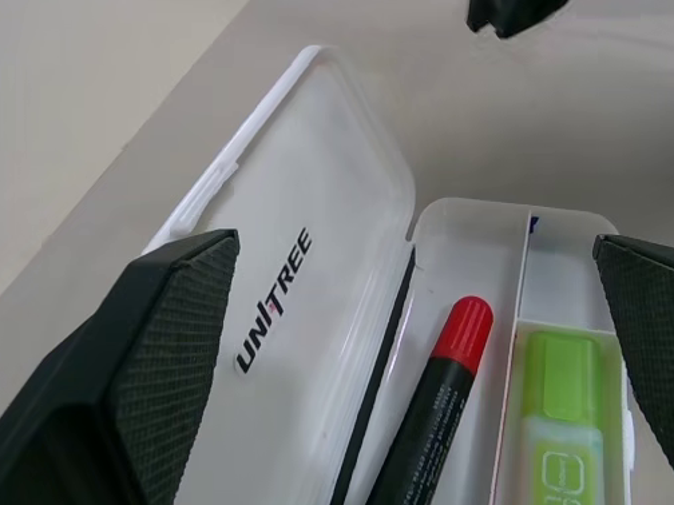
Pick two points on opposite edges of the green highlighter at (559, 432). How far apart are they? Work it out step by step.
True size: about 2.4 cm
Opposite edges: (523, 432), (601, 432)
Size in the image = 601 - 523 = 78 px
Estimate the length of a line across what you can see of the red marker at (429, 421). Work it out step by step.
True size: about 1.6 cm
Opposite edges: (407, 411), (453, 432)
Size in the image = sqrt((453 - 407)^2 + (432 - 411)^2) = 51 px
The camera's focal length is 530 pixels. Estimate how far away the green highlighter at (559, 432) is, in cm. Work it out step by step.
Distance from the camera = focal length * true size / size in the image = 530 * 2.4 / 78 = 16.3 cm
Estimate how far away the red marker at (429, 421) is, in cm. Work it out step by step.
Distance from the camera = focal length * true size / size in the image = 530 * 1.6 / 51 = 16.6 cm
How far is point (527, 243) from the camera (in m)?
0.227
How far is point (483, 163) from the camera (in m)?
0.277
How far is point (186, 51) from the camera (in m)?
0.412
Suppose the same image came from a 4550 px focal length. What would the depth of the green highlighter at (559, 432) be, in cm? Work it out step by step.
Distance from the camera = focal length * true size / size in the image = 4550 * 2.4 / 78 = 140.0 cm
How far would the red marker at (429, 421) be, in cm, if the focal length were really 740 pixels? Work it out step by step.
Distance from the camera = focal length * true size / size in the image = 740 * 1.6 / 51 = 23.2 cm
